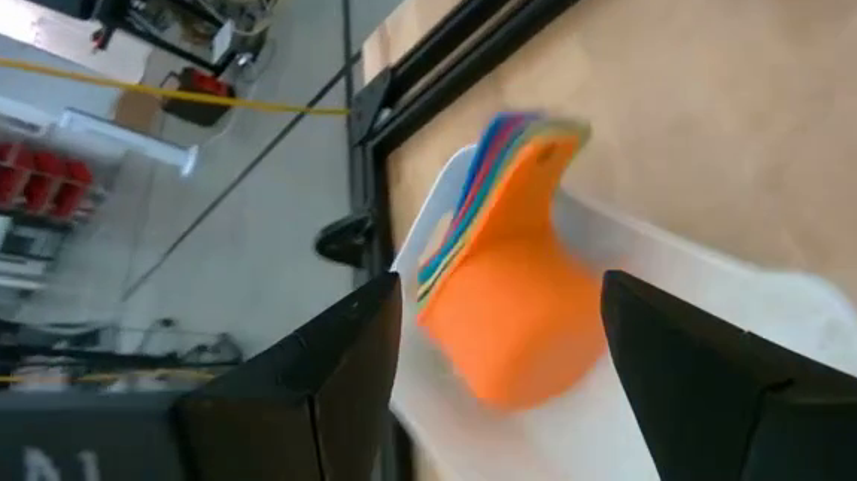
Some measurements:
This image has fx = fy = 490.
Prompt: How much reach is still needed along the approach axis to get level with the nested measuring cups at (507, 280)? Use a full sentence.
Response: The nested measuring cups at (507, 280) lies ahead of the gripper tips, along the gripper axis, by 3.7 inches.

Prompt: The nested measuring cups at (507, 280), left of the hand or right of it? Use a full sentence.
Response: Relative to the end effector, the nested measuring cups at (507, 280) falls on the right.

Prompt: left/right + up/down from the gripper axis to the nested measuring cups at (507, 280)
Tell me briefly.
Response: Move the gripper 0.5 inches right and 1.7 inches down.

